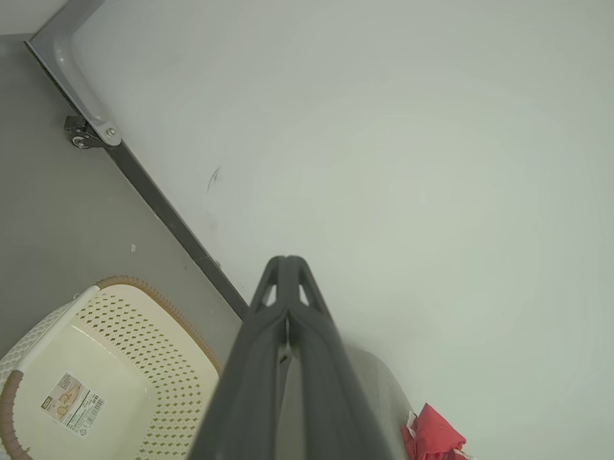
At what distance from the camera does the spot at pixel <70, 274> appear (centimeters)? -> It's roughly 48 cm from the lens.
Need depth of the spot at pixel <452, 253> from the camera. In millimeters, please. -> Somewhere near 660 mm.
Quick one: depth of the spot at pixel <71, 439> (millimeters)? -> That's 407 mm.
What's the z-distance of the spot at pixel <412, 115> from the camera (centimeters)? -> Depth: 52 cm.
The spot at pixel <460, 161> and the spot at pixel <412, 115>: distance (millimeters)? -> Estimated: 120 mm.
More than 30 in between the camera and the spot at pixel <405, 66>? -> Nope.
